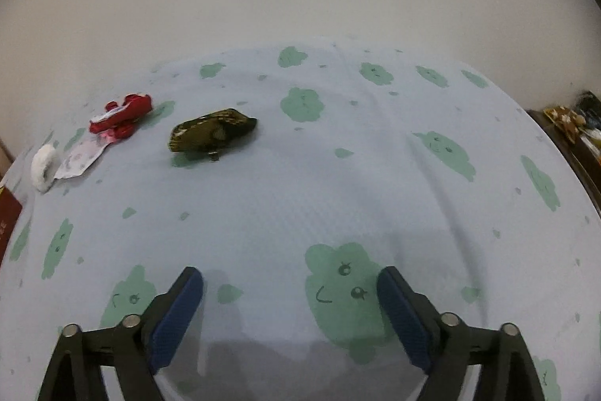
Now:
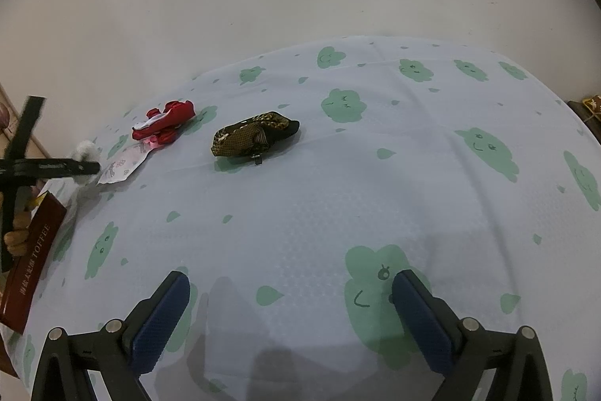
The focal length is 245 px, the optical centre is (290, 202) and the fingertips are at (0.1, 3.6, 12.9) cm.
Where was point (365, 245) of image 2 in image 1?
[325, 243]
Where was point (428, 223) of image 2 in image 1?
[387, 221]
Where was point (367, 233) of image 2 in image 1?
[326, 231]
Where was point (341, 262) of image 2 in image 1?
[301, 259]
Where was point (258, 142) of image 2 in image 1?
[216, 138]
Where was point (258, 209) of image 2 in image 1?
[215, 206]
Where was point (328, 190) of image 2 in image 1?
[285, 188]
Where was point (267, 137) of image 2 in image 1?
[226, 133]
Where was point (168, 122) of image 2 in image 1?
[126, 116]
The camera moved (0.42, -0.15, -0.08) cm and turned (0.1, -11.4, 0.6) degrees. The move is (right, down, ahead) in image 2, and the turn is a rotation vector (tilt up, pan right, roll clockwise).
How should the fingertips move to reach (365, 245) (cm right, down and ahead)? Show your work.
Match in image 1: (325, 243)
Lens distortion: too large to triangulate
Depth ≈ 12.7 cm
Right of the camera ≈ 4.1 cm
Down from the camera ≈ 2.3 cm
Offset = (right, down, depth) - fingertips = (4.1, 2.3, 12.7) - (0.1, 3.6, 12.9) = (4.0, -1.3, -0.2) cm
Would closing now pinch that exact spot? maybe
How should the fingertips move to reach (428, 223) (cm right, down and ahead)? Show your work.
Match in image 1: (387, 221)
Lens distortion: too large to triangulate
Depth ≈ 12.4 cm
Right of the camera ≈ 7.9 cm
Down from the camera ≈ 1.2 cm
Offset = (right, down, depth) - fingertips = (7.9, 1.2, 12.4) - (0.1, 3.6, 12.9) = (7.8, -2.4, -0.5) cm
Would closing now pinch that exact spot? no
